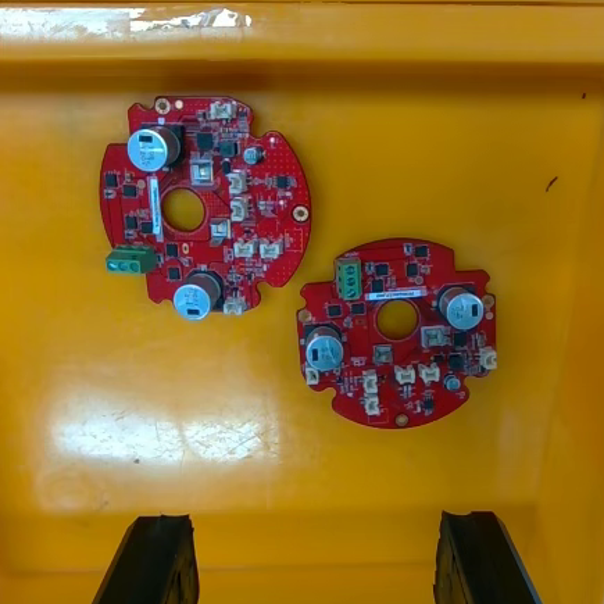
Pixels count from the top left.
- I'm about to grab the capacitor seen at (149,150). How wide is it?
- Roughly 1.9 centimetres
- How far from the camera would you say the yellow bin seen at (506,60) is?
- Roughly 16.0 centimetres
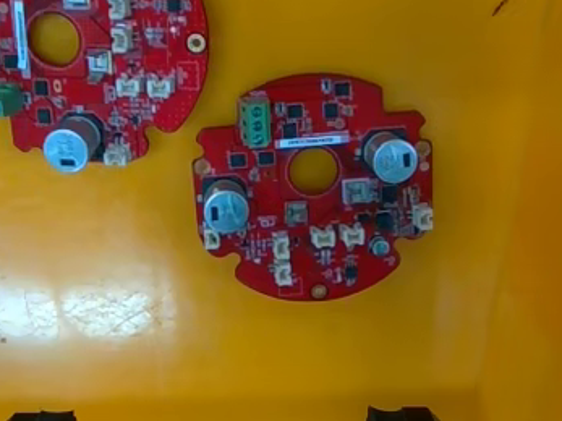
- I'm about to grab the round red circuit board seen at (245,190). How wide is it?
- Roughly 9.1 centimetres
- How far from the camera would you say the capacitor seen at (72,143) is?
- Roughly 21.8 centimetres
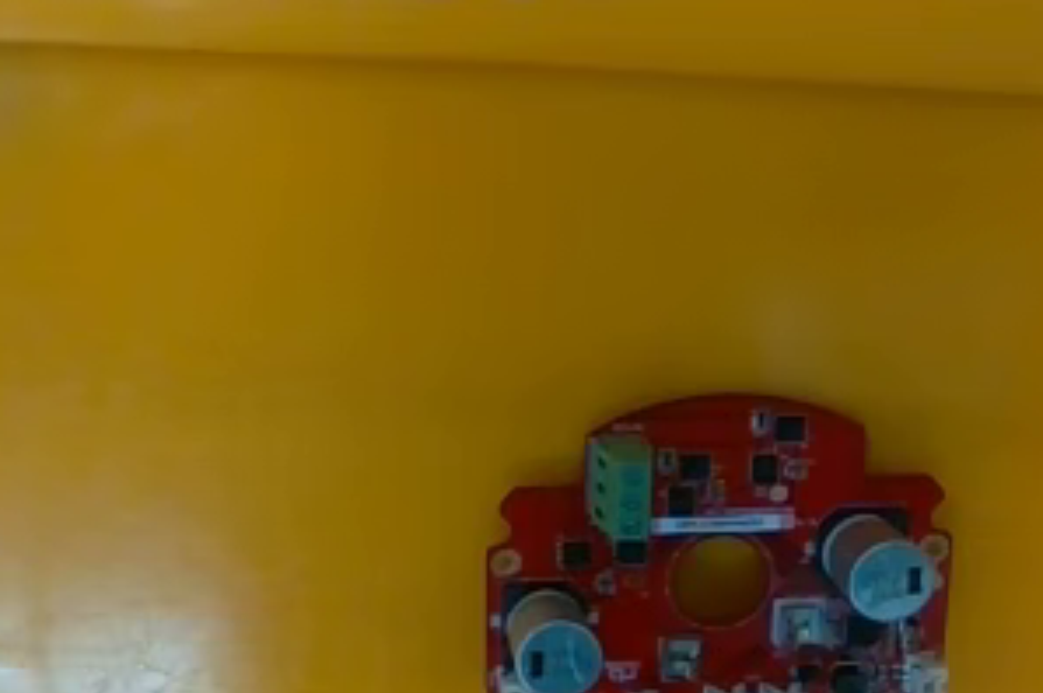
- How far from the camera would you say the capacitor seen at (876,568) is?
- Roughly 25.0 centimetres
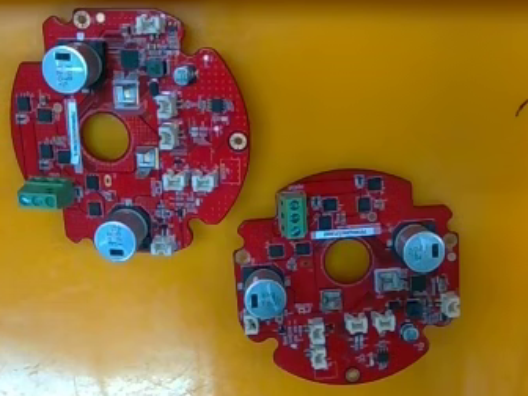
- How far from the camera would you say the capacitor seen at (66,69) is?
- Roughly 20.7 centimetres
